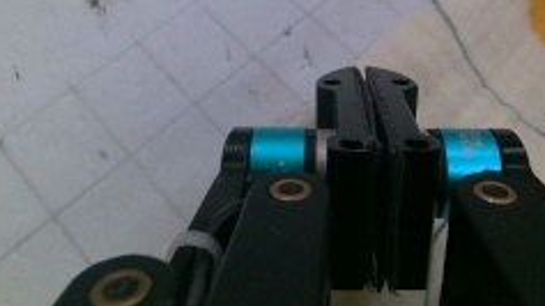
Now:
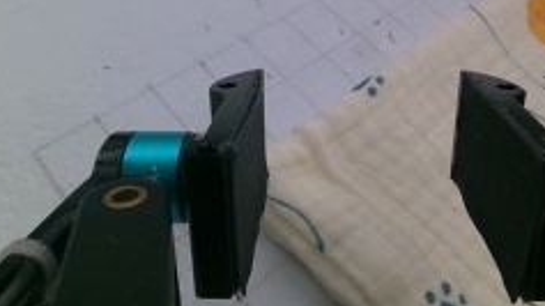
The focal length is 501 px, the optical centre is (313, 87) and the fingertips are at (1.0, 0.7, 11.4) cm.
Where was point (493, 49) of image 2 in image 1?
[461, 81]
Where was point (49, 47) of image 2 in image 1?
out of view
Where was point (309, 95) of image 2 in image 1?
[162, 183]
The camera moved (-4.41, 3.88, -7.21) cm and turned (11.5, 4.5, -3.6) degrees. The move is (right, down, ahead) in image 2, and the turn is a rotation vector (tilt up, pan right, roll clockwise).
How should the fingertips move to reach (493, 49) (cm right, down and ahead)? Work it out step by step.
In image 1: (461, 81)
Lens distortion: small
With the camera's turn undone = (461, 81) rotated by (-11.5, -4.5, 3.6) degrees = (418, 190)
Parallax in y = 190 - 49 = 141 px
Pixels from centre = 190 - 87 = 103 px
Depth = (focal length * move down - pixels from centre * move ahead) / parallax = (501 * 3.88 - 103 * (-7.21)) / 141 = (1943.88 - (-742.63)) / 141 = 2686.51 / 141 = 19.1 cm
Right of the camera = (x - centre x) * depth / focal length = (493 - 313) * 19.1 / 501 = 6.9 cm
Down from the camera = (y - centre y) * depth / focal length = (49 - 87) * 19.1 / 501 = -1.4 cm
From the fingertips = (right, down, depth) - fingertips = (6.9, -1.4, 19.1) - (1.0, 0.7, 11.4) = (5.9, -2.1, 7.7) cm
Between the fingers? no
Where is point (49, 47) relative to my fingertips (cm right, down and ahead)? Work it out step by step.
In image 1: out of view, so can't triangulate
Estimated depth ~ 17.1 cm
Right of the camera = (x - centre x) * depth / focal length = (49 - 313) * 17.1 / 501 = -9.0 cm
Down from the camera = (y - centre y) * depth / focal length = (47 - 87) * 17.1 / 501 = -1.4 cm
From the fingertips = (right, down, depth) - fingertips = (-9.0, -1.4, 17.1) - (1.0, 0.7, 11.4) = (-10.0, -2.1, 5.7) cm
Between the fingers? no
